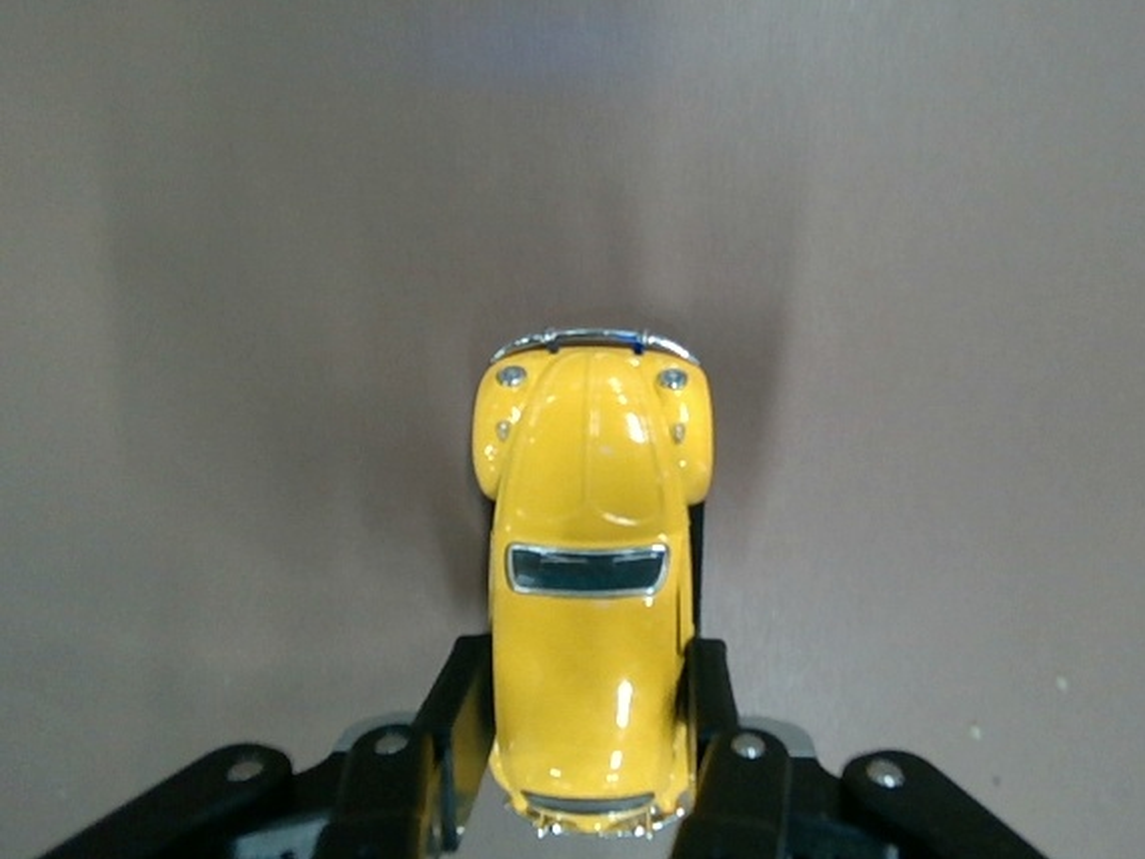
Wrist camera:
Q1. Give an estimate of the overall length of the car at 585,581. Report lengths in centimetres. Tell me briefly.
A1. About 9.7 centimetres.

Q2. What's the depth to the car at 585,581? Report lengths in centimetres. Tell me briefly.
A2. It's roughly 13.8 centimetres from the lens.

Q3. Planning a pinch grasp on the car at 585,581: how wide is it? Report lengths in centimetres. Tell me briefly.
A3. Approximately 4.0 centimetres.

